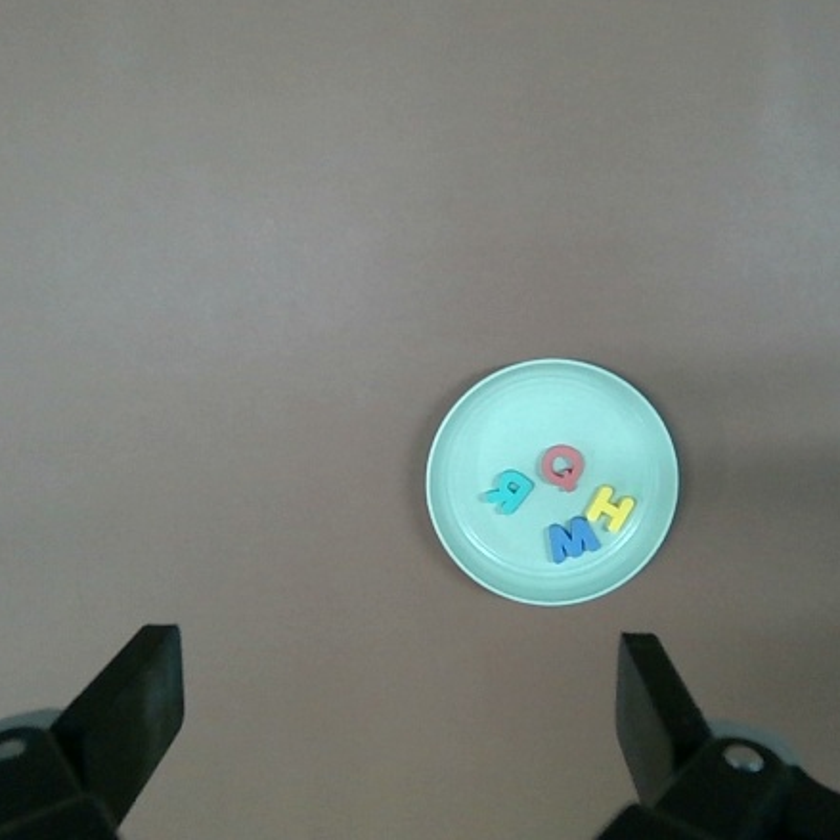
Estimate the sideways and vertical offset of the mint green plate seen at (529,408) from the gripper's line of sight.
A: 3 inches right, 0 inches up
B: 3 inches left, 0 inches up
Answer: A
Would the mint green plate remain out ahead of the end effector after it moves 10 inches forward?
A: Yes
B: No
Answer: A
